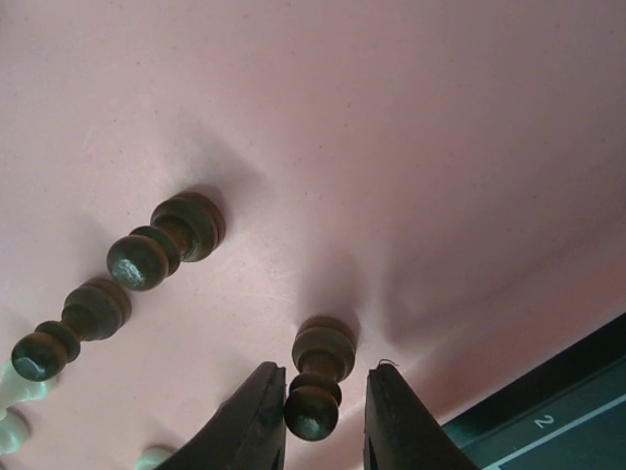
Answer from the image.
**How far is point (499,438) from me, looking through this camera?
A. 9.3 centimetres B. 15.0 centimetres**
A

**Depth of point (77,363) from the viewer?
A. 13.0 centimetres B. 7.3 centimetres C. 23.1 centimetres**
A

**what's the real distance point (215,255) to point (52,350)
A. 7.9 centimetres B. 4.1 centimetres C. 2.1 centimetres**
B

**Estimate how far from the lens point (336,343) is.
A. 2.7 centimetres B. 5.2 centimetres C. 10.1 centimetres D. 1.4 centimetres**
C

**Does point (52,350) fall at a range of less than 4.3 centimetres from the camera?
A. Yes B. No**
B

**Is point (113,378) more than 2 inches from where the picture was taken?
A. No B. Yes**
B

